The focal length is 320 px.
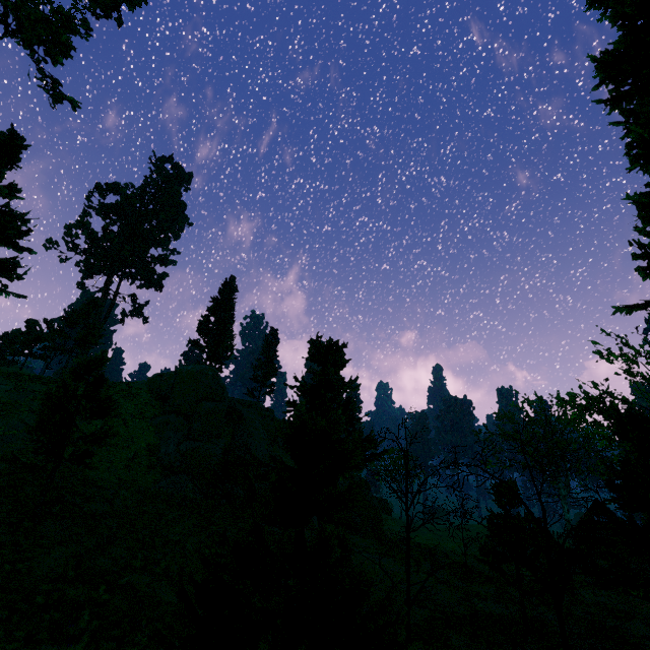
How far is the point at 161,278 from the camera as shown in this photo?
50.1 metres

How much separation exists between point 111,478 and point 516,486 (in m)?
23.7

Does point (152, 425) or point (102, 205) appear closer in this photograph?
point (152, 425)

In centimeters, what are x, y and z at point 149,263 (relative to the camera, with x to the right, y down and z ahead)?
(-2577, -904, 4781)

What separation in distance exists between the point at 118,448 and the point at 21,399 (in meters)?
8.29

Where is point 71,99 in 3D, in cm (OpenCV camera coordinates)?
(-1803, -1608, 2312)

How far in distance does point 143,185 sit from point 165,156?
8320 millimetres

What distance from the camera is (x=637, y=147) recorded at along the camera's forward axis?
9.12 m

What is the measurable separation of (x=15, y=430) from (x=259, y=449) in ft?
53.7

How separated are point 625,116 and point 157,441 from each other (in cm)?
3071

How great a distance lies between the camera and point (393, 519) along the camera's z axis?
149ft

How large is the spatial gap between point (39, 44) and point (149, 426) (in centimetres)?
2768

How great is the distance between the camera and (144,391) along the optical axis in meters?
28.9

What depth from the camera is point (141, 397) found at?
28.1 metres

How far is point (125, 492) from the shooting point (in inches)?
675

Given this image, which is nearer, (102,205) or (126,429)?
(126,429)

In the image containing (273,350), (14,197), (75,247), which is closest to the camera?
(14,197)

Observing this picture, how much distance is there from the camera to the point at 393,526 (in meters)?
41.0

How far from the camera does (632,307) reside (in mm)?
8820

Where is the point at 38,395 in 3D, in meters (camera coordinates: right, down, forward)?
(-21.92, 5.39, 24.83)

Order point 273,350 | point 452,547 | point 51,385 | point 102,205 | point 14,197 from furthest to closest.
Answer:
point 273,350, point 102,205, point 452,547, point 51,385, point 14,197

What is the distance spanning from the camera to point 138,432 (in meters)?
24.7

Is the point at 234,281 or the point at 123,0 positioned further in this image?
the point at 234,281
